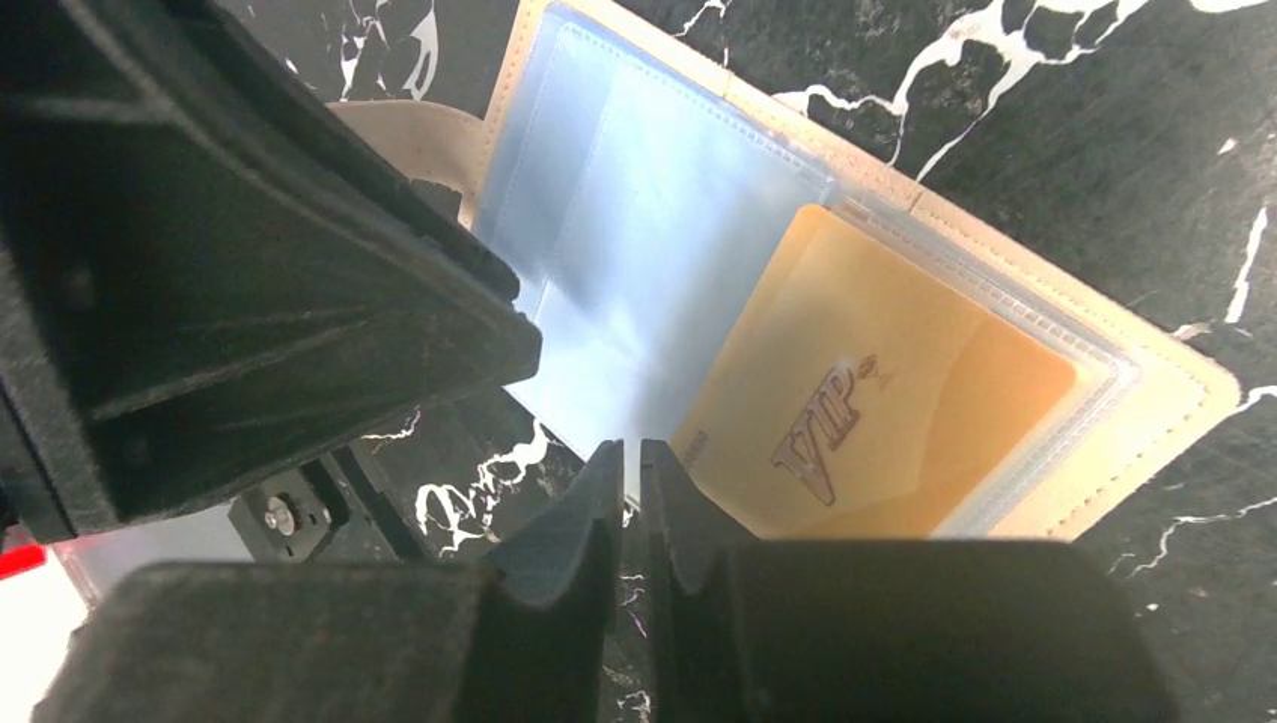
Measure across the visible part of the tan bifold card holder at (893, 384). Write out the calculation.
Actual span ≈ 20.4 cm
Edges: (386, 102), (1092, 523)
Span in the image = √((1092 - 386)² + (523 - 102)²) = 822 px
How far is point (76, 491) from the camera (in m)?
0.091
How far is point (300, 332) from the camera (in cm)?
10.6
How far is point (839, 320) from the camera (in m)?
0.132
